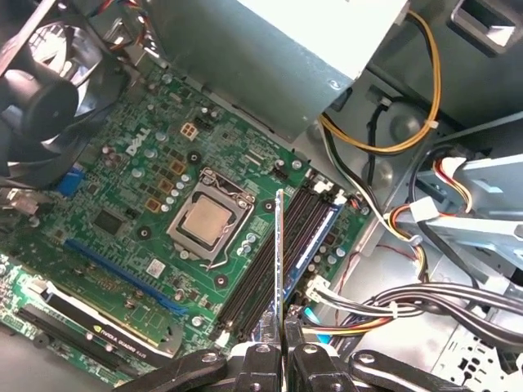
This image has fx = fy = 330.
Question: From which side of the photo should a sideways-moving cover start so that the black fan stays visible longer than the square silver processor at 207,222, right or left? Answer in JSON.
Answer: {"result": "right"}

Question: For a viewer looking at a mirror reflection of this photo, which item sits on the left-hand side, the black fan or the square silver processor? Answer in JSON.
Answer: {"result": "the square silver processor"}

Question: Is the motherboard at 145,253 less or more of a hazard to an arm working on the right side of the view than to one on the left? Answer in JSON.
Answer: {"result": "less"}

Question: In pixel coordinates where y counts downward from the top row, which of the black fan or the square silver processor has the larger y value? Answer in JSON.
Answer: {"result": "the square silver processor"}

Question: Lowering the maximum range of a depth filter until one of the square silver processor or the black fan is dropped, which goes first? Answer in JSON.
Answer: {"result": "the square silver processor"}

